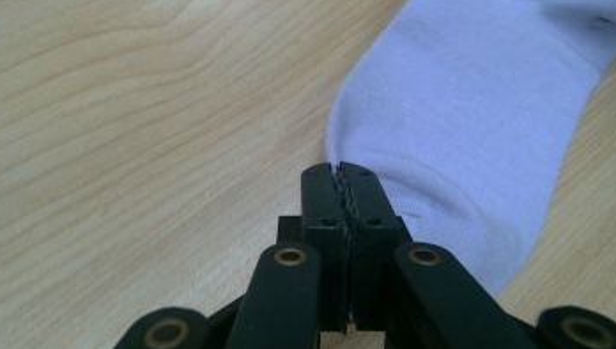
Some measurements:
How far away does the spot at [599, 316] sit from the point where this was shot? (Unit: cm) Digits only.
6.0
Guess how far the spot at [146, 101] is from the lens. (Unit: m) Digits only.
0.137
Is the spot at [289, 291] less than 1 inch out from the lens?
No
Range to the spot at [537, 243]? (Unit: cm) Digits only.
12.2
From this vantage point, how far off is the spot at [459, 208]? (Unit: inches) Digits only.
4.3
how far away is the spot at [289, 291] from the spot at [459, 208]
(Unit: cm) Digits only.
6.5
